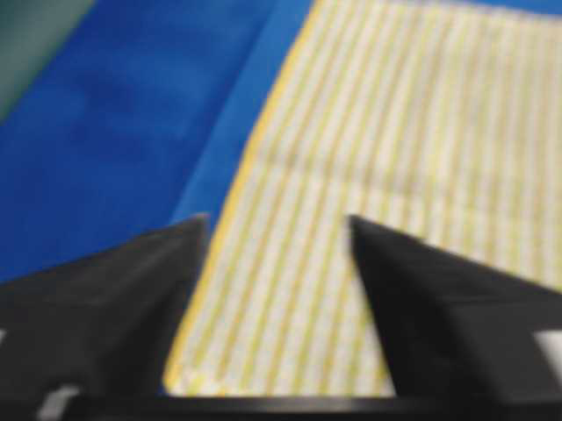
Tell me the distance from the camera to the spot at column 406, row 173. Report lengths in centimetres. approximately 35.6 centimetres
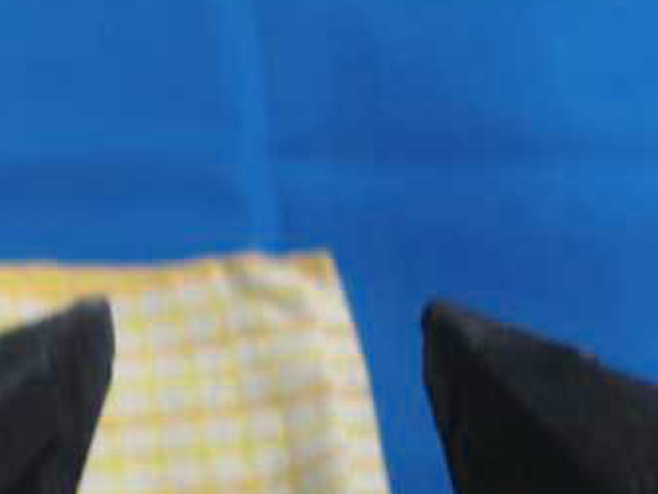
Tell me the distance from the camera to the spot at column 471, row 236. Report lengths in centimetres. approximately 45.0 centimetres
